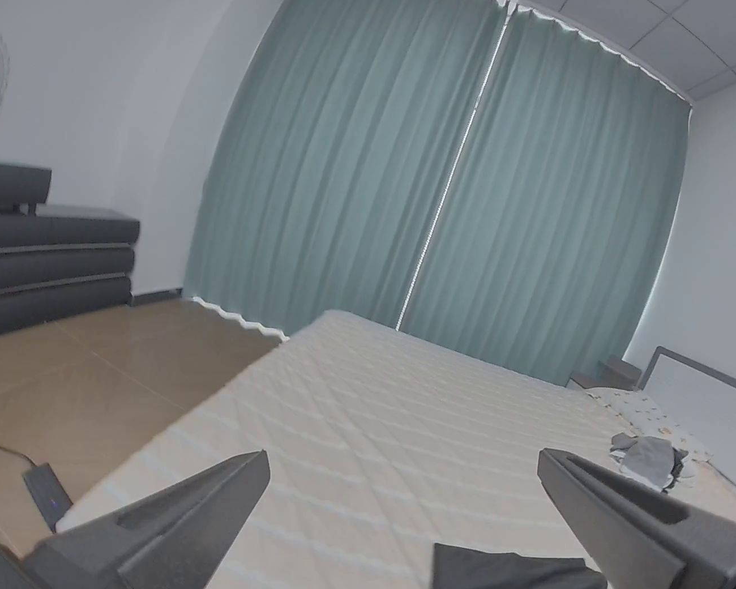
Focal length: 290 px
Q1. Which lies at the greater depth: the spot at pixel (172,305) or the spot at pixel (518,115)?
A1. the spot at pixel (172,305)

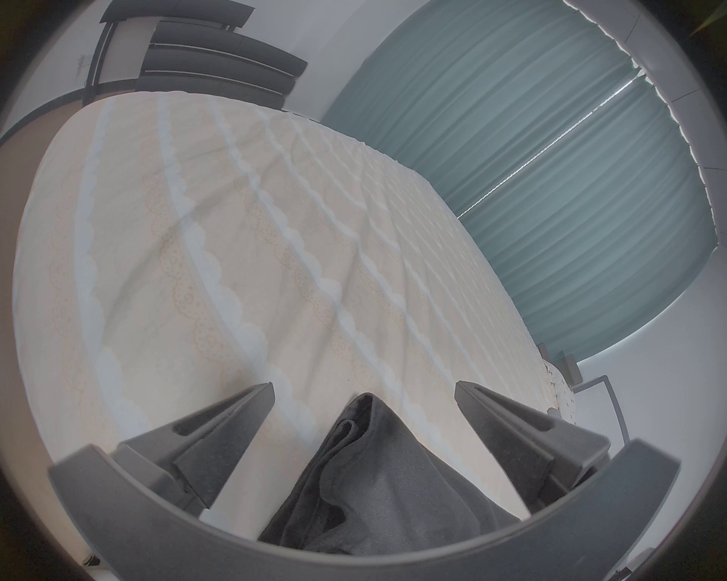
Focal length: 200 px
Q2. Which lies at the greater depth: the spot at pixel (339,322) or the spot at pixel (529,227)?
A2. the spot at pixel (529,227)

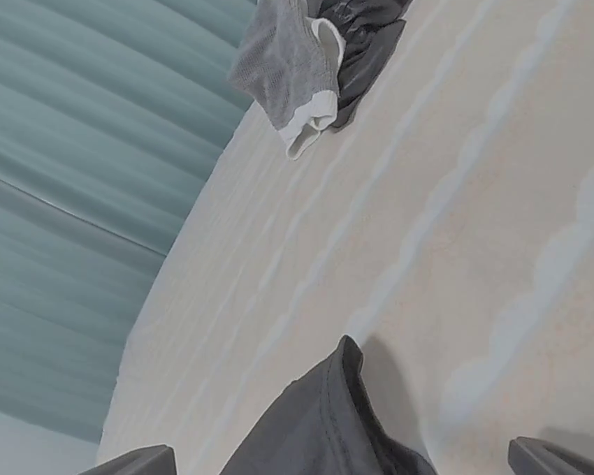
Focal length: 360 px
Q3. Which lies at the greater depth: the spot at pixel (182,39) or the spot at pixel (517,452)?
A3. the spot at pixel (182,39)

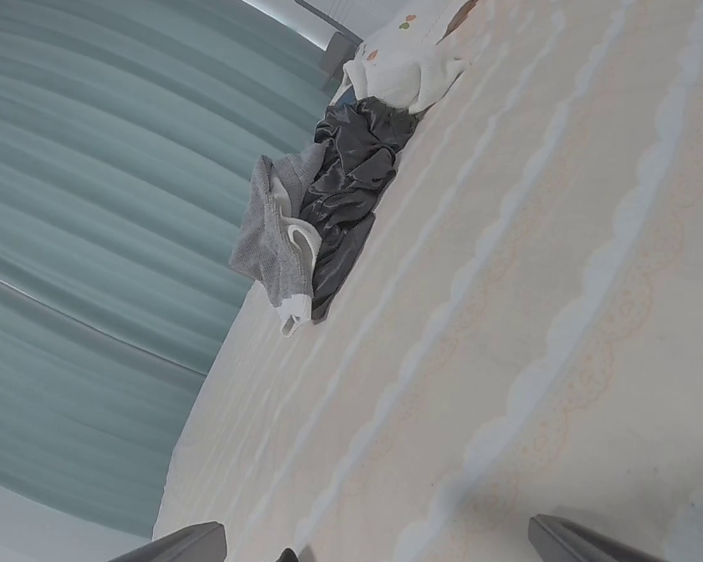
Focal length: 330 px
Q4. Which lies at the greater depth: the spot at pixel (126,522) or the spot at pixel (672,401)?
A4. the spot at pixel (126,522)

